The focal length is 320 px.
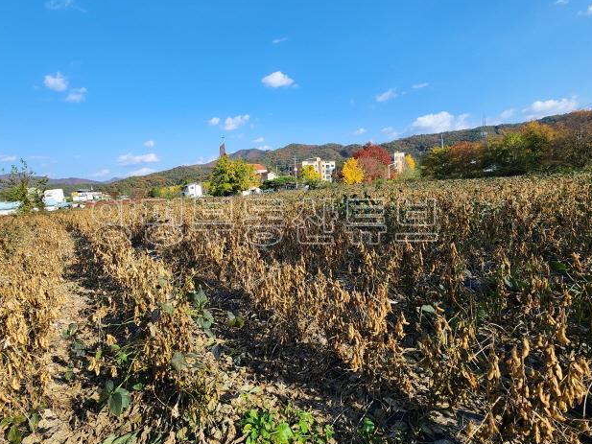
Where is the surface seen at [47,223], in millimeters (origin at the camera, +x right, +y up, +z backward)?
(-8862, -78, -10349)

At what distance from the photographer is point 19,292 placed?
310cm

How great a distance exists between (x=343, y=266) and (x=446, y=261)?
1.60 metres

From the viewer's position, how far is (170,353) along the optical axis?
2.33m

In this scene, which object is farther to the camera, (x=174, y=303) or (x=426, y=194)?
(x=426, y=194)

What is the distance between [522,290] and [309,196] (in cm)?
1314

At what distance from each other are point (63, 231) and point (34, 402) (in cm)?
1049

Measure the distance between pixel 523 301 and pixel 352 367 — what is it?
1709 mm

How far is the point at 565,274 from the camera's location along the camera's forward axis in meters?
4.05

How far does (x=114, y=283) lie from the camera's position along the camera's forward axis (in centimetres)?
490

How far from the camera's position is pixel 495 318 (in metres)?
2.97

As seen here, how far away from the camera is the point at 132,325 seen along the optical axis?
11.9ft

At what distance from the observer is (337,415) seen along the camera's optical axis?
234 cm

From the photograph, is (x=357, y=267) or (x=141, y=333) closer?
(x=141, y=333)

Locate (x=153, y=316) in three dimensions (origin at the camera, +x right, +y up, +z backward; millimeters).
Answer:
(-1177, -781, -2482)

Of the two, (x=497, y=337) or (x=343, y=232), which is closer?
(x=497, y=337)

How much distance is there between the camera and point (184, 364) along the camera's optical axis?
2.24 m

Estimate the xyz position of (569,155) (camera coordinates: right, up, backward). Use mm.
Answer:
(21581, 5278, -27726)

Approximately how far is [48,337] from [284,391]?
227 centimetres

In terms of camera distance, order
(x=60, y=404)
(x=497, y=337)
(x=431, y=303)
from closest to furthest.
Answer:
1. (x=60, y=404)
2. (x=497, y=337)
3. (x=431, y=303)

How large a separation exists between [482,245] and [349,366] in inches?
125

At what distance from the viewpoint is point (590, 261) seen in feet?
10.1

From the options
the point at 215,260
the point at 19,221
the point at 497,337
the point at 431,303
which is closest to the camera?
the point at 497,337
